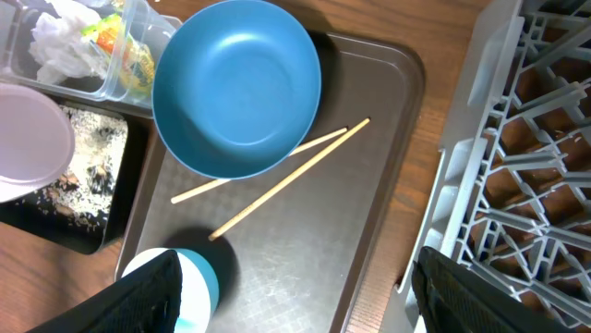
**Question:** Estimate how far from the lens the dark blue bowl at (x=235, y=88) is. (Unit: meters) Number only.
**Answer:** 0.378

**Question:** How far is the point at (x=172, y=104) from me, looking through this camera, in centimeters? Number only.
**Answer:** 36.9

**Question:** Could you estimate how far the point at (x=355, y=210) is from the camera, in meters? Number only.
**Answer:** 0.339

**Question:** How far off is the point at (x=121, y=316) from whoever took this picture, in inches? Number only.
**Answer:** 2.5

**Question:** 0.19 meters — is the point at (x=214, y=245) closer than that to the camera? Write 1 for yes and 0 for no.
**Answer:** 0

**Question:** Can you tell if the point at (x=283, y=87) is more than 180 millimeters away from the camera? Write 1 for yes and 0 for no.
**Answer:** 1

